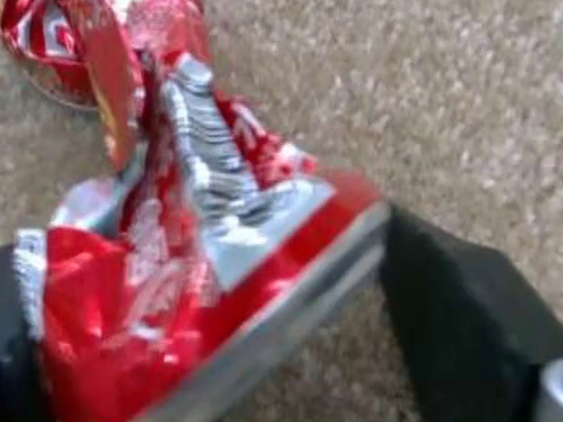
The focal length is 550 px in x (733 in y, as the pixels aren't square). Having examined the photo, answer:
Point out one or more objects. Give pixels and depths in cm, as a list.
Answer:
- crushed red can (171, 278): 9.1 cm

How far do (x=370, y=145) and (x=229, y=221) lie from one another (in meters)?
0.05

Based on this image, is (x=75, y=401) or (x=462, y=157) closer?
(x=75, y=401)

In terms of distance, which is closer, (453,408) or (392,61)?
(453,408)

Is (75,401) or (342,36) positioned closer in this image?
(75,401)

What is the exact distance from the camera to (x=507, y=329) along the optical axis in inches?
3.50

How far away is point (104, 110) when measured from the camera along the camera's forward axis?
109 mm

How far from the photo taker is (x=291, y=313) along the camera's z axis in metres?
0.09

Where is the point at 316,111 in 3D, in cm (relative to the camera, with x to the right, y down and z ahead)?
(0.8, -1.8, 13.9)

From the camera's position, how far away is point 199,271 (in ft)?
0.29

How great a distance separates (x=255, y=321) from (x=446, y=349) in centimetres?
3.6

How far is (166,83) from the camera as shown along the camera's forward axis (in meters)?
0.10

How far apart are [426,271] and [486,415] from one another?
0.02 metres

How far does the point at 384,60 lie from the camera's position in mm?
146

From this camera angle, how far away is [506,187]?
0.442 ft

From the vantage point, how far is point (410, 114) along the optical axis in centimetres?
14.0

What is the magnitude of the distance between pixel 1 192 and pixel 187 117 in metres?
0.06

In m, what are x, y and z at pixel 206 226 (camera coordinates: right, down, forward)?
(-0.013, 0.002, 0.092)
